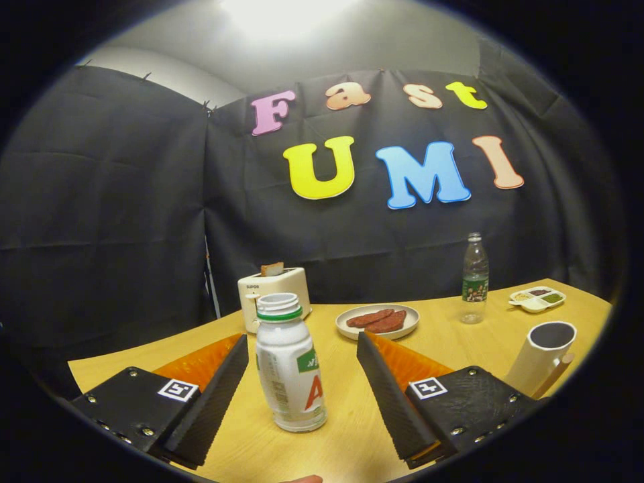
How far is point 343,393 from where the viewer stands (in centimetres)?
21.2

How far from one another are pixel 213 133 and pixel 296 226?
876mm

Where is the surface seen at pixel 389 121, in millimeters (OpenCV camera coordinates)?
(313, -624, 820)

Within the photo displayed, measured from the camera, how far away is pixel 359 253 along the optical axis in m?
0.837

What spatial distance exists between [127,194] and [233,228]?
0.556 meters

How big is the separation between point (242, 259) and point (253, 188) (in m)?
0.396

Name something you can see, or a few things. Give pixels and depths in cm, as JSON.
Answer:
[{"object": "upright bottle", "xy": [289, 365], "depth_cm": 13.1}]

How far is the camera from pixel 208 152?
1.047m

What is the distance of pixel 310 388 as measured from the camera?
5.30 inches

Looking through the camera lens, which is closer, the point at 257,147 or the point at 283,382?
the point at 283,382

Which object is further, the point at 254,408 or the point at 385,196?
the point at 385,196

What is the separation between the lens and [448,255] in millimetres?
733

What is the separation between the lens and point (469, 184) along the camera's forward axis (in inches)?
27.93

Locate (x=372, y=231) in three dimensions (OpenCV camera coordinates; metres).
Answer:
(0.194, -0.047, 0.827)

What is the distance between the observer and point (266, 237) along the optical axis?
0.951 metres

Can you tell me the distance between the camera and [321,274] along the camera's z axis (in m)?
0.876

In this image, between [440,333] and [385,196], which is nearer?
[440,333]

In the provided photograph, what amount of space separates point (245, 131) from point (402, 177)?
2.893ft
